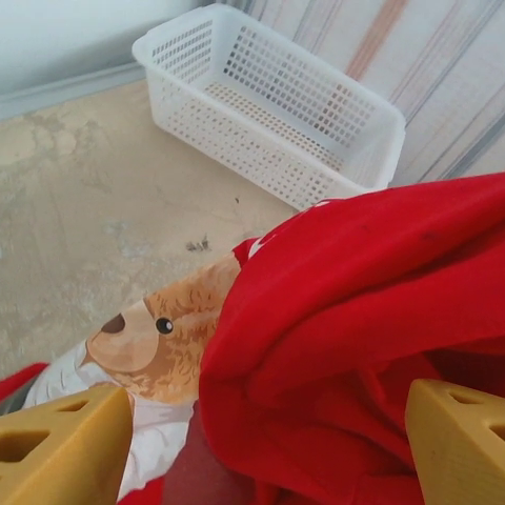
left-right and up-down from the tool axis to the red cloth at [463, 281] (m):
right by 0.042 and up by 0.028
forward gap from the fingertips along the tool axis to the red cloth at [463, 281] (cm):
0.5
